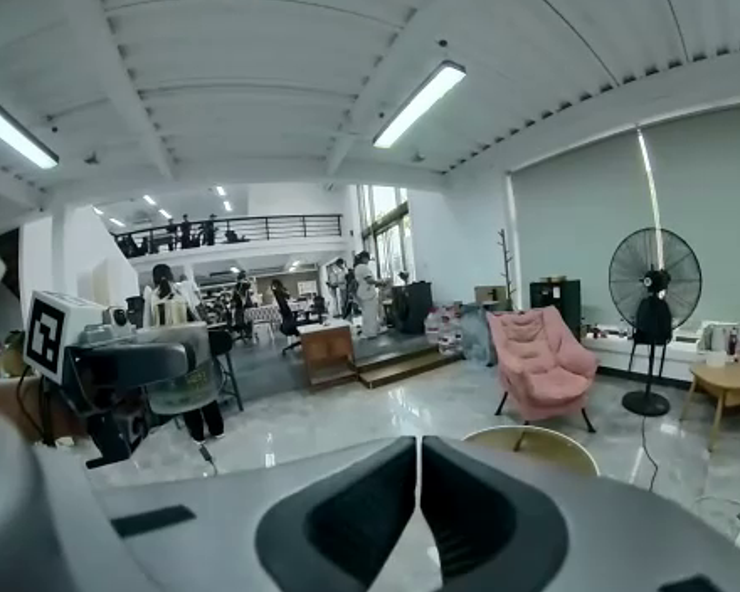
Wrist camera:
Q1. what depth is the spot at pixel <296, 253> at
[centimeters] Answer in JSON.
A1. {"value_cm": 701.5}

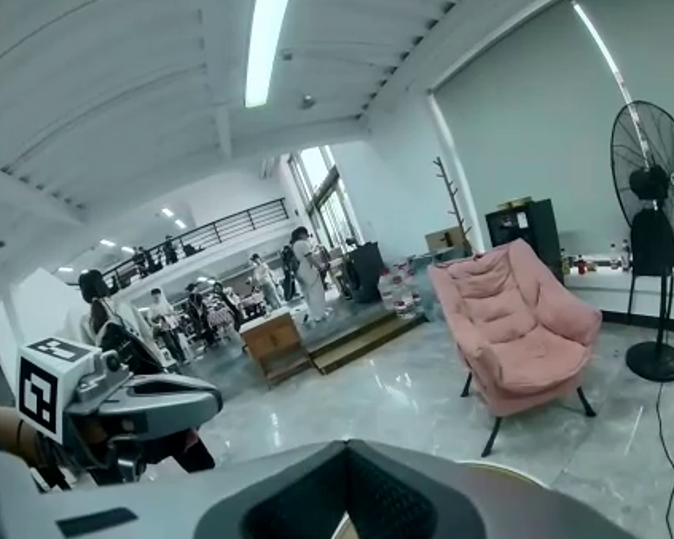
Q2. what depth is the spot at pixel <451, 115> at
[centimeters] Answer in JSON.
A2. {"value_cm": 244.2}

